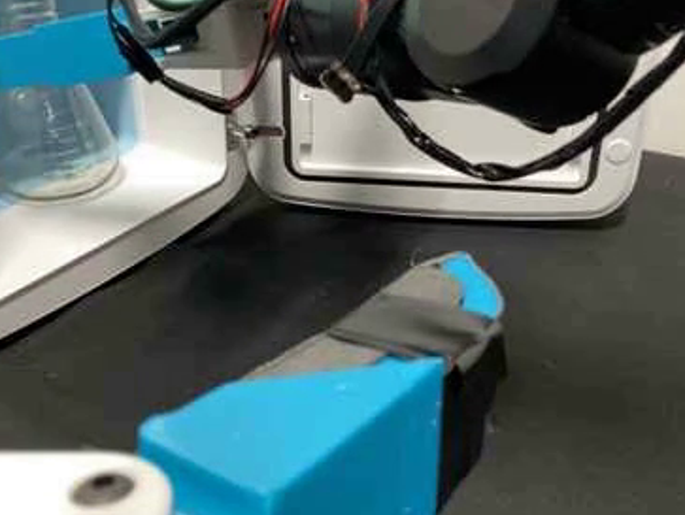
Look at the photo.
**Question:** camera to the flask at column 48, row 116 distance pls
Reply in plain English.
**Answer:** It's 21.5 in away.

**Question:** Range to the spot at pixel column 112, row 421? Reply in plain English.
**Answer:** Maybe 16.1 in.

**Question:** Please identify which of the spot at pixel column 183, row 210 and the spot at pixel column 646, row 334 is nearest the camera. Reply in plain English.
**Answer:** The spot at pixel column 646, row 334 sits closer.

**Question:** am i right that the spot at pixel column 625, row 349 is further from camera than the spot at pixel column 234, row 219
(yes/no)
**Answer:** no

